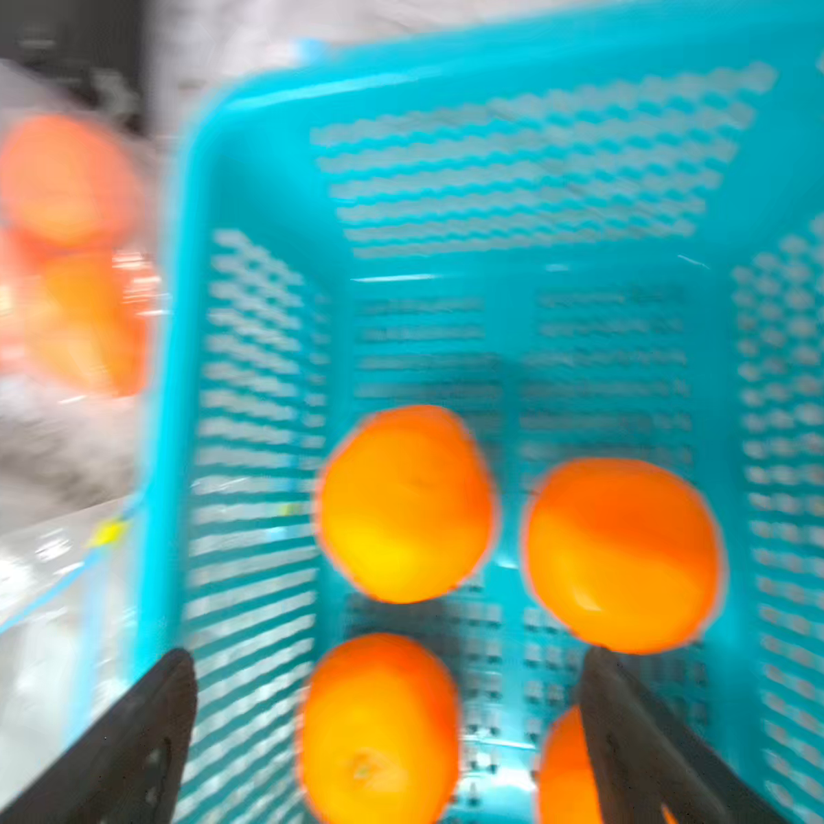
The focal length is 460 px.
In which direction and by how much should the end effector translate sideways to align with the orange @ (377, 733)? [cm]
Left by 0.5 centimeters

From what the wrist cam shows, up or down to be dead-on the orange @ (377, 733)?
a. up b. down
b

how far is the orange @ (377, 733) in front of gripper along the direction its pointing
a. 2.3 centimeters b. 4.9 centimeters
b

